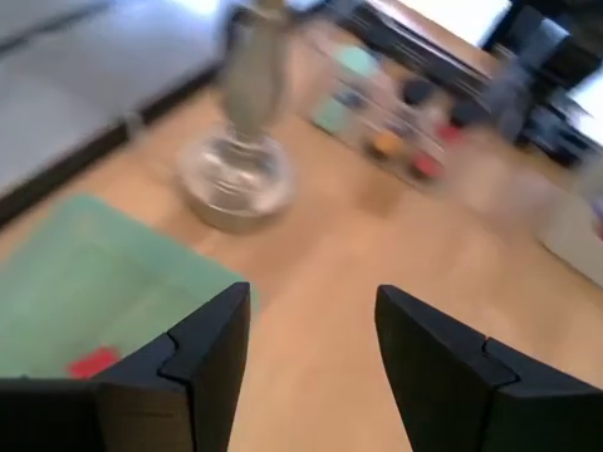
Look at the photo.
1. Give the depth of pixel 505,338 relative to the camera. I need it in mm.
456 millimeters
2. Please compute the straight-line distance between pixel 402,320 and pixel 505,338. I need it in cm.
43.2 centimeters
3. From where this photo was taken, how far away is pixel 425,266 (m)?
0.478 meters
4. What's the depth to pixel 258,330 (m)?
0.385 meters
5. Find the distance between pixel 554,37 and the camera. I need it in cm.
54.0 centimeters
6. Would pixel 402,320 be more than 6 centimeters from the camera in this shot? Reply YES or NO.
YES
